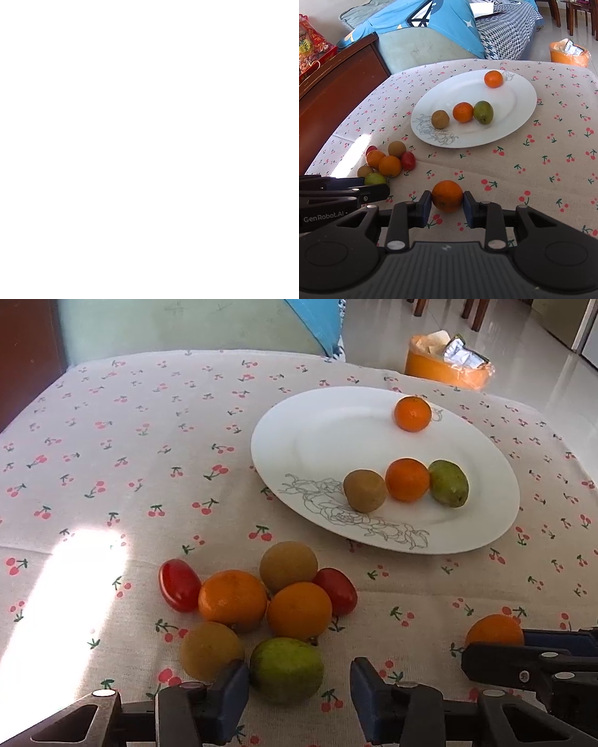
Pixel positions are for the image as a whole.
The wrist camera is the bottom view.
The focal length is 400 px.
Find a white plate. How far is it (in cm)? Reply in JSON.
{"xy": [303, 444], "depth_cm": 29.2}
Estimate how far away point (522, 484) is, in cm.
30.4
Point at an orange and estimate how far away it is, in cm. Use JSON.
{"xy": [494, 630], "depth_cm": 17.7}
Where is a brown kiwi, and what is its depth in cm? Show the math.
Position in the image: (365, 492)
Opposite edges: (357, 469), (374, 511)
Size in the image = √((374 − 357)² + (511 − 469)²) = 45 px
True size ≈ 2.8 cm
Depth = focal length × true size / size in the image = 400 × 2.8 / 45 = 24.9 cm
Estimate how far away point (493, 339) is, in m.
1.763
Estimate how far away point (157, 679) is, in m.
0.176
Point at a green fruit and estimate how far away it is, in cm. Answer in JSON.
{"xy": [450, 482], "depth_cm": 25.0}
